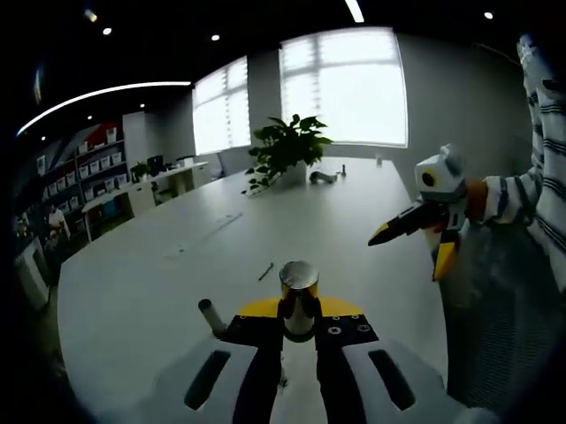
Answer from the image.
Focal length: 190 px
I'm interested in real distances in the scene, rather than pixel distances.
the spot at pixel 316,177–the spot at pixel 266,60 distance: 8.6 ft
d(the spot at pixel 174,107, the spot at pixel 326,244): 17.3 ft
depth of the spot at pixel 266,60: 7.1 ft
